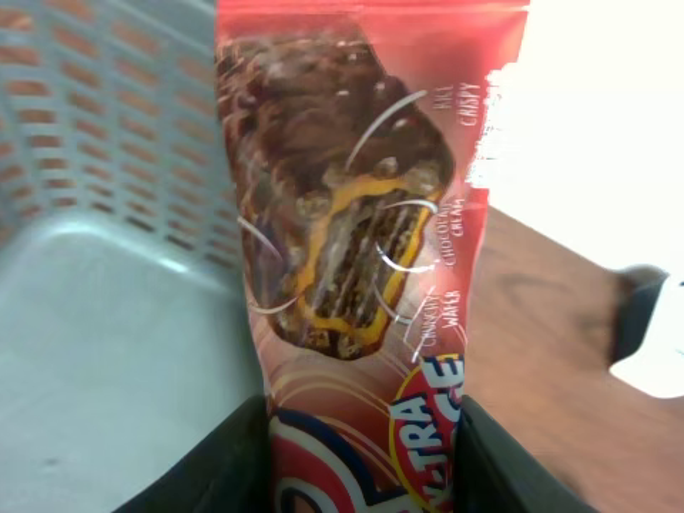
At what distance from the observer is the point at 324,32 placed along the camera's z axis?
0.072 metres

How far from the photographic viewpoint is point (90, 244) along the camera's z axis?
38.9 cm

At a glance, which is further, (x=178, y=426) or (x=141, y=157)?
(x=178, y=426)

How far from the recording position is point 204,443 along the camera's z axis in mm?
72

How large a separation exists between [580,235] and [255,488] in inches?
23.20

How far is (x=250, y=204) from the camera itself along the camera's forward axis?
7.4cm

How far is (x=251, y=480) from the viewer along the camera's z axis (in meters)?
0.079

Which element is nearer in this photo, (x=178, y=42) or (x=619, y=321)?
(x=178, y=42)

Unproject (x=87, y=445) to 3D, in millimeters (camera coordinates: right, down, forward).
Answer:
(-182, 135, 333)

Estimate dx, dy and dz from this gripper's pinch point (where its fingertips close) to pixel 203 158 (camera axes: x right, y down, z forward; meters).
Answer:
(-0.090, -0.096, 0.201)

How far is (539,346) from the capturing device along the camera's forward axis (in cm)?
52.7

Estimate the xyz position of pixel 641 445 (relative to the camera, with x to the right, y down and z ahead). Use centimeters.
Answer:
(34.4, 21.7, 51.6)

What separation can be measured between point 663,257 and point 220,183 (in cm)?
53.4

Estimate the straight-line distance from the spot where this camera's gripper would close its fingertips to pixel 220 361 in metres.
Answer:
0.311

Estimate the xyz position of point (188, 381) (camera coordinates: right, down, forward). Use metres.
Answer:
(-0.122, 0.099, 0.370)

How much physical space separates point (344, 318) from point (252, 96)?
38 mm

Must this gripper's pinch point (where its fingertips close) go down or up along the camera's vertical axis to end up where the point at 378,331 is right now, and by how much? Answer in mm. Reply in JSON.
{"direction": "up", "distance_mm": 22}

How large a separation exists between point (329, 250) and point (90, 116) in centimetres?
28.5

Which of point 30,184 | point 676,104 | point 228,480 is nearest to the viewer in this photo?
point 228,480

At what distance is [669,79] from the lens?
38.7 cm

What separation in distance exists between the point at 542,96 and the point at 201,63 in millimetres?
340

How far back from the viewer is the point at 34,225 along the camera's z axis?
373 millimetres

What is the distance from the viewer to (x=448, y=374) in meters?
0.073

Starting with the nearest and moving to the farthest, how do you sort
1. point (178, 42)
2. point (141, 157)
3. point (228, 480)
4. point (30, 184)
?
point (228, 480) → point (178, 42) → point (141, 157) → point (30, 184)

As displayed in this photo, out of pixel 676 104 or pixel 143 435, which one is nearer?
pixel 143 435

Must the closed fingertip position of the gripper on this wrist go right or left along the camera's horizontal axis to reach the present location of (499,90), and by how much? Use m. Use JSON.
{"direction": "right", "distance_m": 0.022}

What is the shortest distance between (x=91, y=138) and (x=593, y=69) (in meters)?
0.411
